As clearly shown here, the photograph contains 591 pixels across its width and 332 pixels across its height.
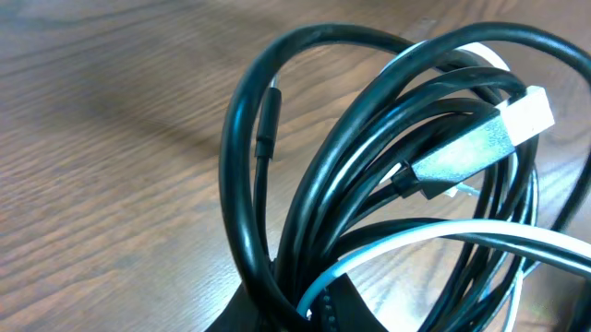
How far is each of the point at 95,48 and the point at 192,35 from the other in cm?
9.2

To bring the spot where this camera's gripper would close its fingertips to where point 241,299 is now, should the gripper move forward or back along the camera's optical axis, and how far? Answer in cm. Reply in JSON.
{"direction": "back", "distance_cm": 3.1}

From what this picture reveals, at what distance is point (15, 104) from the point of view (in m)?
0.26

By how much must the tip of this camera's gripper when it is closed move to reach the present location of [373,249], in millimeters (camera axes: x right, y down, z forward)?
(20, -13, -19)

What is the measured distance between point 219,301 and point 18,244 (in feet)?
0.57

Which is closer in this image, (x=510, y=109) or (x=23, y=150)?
(x=510, y=109)

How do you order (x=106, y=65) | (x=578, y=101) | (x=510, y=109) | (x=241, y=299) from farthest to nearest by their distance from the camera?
(x=578, y=101), (x=106, y=65), (x=510, y=109), (x=241, y=299)

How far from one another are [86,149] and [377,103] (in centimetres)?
28.7

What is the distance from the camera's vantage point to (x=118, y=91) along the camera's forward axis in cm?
28.6

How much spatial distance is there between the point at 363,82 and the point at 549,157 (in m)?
0.30

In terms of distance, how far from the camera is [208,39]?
1.041 feet

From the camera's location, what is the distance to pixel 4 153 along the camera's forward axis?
0.26 m

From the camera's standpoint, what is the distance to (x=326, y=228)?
83mm

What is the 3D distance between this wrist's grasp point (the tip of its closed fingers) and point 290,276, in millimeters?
19

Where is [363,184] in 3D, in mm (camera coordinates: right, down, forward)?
(18, 5, 84)

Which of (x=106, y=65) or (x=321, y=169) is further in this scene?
(x=106, y=65)

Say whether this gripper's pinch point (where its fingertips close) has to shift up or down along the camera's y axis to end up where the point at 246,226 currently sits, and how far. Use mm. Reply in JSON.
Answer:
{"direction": "up", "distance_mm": 21}

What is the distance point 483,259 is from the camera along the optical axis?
129mm

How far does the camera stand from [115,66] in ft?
0.95

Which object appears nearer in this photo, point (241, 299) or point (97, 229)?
point (241, 299)

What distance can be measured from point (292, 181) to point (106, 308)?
0.20m

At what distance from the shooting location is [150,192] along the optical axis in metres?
0.28

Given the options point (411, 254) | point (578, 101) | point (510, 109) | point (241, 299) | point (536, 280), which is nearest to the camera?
point (241, 299)

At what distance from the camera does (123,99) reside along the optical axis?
286 millimetres

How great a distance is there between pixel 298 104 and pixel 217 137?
96mm

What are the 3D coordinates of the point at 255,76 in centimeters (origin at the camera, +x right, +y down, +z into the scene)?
(-1.0, -2.1, 7.1)

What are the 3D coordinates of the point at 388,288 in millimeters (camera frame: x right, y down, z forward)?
(100, 136, 332)
